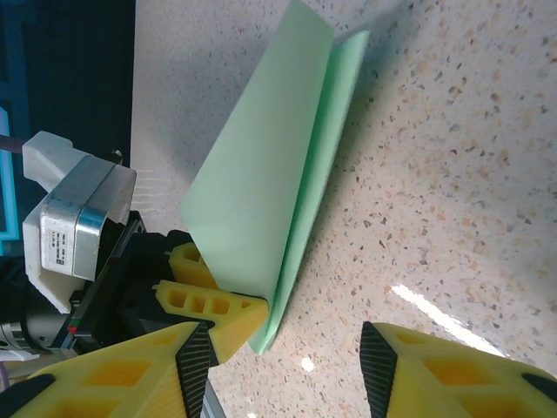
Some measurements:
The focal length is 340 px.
The up/down move of the end effector in its own frame that lines it up with the paper @ column 250, row 206 is 0.6 cm up.
The approach depth from the fingertips to the paper @ column 250, row 206 is about 7.2 cm.
To line the gripper up with the paper @ column 250, row 206, it needs to move 1.5 cm left.
